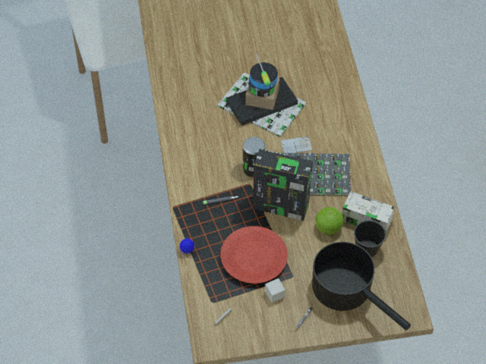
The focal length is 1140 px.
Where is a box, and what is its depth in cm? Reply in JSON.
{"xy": [282, 184], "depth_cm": 322.4}
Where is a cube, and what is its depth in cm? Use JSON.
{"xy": [275, 290], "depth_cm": 315.6}
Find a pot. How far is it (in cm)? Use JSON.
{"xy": [347, 279], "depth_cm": 322.1}
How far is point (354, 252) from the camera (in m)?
3.209
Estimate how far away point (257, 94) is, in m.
3.496
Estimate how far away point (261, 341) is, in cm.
310.9
